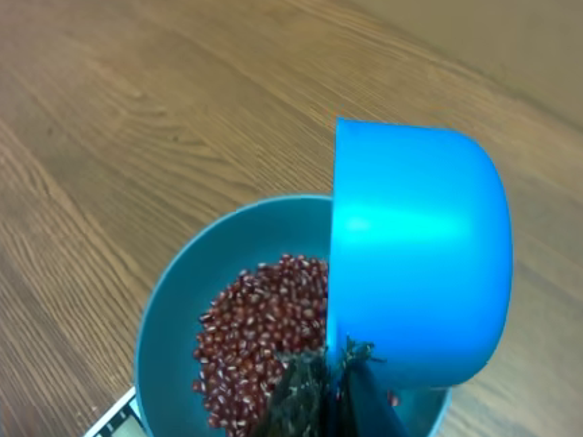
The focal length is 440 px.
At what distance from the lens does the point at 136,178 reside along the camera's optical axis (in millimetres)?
426

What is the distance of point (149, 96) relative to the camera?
481 mm

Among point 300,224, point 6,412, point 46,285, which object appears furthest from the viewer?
point 46,285

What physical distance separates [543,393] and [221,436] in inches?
8.47

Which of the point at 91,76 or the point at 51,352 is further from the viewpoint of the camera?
the point at 91,76

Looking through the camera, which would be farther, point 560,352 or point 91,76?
point 91,76

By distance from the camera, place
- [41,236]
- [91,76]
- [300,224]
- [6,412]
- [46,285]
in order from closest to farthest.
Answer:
[300,224] → [6,412] → [46,285] → [41,236] → [91,76]

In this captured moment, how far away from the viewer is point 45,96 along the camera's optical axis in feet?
1.638

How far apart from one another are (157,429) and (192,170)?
25.1 centimetres

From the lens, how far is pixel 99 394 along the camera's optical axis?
0.332 metres

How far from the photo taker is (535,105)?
40.9 cm

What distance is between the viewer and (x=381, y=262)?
0.308 feet

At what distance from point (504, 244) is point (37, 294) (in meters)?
0.384

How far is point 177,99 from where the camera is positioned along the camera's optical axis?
18.64 inches

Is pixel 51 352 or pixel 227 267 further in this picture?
pixel 51 352

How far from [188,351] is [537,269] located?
0.873 feet

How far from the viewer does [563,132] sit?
1.276 ft

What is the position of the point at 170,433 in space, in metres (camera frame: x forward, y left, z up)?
(0.227, 0.060, -0.108)

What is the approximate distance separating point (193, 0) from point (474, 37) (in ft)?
1.136

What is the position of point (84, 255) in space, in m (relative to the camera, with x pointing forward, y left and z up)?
(0.391, 0.174, -0.031)

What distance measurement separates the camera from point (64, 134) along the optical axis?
0.467m

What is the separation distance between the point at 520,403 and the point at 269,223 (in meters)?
0.211

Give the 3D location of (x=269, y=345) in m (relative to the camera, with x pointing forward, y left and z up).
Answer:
(0.271, 0.013, -0.078)
